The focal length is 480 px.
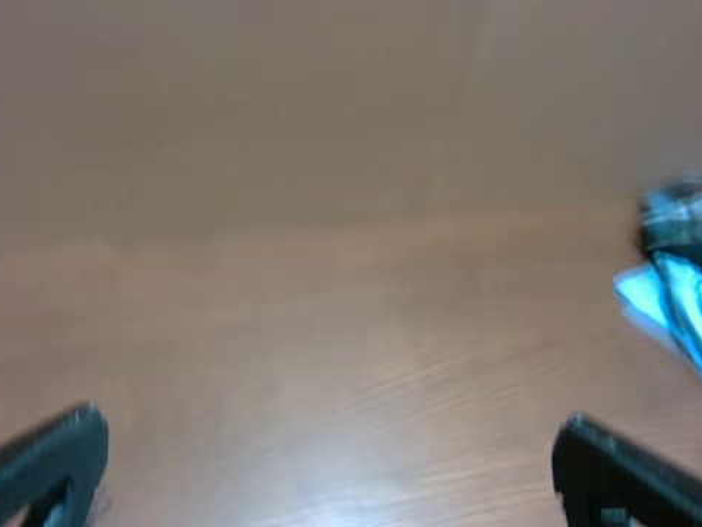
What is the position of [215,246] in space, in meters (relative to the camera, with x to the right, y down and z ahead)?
(-0.182, -0.022, 0.633)

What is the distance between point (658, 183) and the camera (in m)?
0.846

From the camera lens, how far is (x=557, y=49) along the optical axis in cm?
59.1

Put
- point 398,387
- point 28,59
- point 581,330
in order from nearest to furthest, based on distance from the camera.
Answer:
point 28,59 < point 398,387 < point 581,330

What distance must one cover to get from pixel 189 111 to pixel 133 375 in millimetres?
281

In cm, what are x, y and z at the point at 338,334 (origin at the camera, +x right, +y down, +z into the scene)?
(-1.6, 8.4, 56.6)

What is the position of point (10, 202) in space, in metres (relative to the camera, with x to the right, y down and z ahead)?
(-0.371, -0.066, 0.500)

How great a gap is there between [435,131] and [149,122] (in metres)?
0.344

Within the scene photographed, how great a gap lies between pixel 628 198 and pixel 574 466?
0.893 m

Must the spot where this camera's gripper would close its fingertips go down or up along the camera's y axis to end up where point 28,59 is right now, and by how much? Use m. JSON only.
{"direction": "up", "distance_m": 0.218}

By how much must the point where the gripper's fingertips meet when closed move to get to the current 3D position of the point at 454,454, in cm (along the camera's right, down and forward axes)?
(10.5, 15.3, 37.3)

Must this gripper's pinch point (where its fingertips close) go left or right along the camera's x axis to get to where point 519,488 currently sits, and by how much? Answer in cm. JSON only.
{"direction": "right", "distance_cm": 16.4}

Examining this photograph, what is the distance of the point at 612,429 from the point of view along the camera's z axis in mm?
517

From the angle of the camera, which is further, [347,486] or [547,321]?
[547,321]

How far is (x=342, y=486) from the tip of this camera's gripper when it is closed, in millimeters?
372

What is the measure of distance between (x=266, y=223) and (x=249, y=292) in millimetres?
98

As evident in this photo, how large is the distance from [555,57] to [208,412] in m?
0.581

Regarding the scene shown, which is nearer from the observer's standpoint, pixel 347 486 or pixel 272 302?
pixel 347 486

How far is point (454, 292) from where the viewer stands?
0.650 m

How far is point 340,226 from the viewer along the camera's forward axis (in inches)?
26.74

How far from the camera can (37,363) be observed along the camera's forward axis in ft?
1.563

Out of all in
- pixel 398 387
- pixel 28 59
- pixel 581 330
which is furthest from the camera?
pixel 581 330

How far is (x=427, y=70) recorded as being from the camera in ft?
1.817

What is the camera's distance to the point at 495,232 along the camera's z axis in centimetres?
77.7

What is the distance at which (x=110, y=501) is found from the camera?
38.9 cm

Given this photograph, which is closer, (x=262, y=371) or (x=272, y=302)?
(x=262, y=371)

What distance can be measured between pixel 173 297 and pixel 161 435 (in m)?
0.184
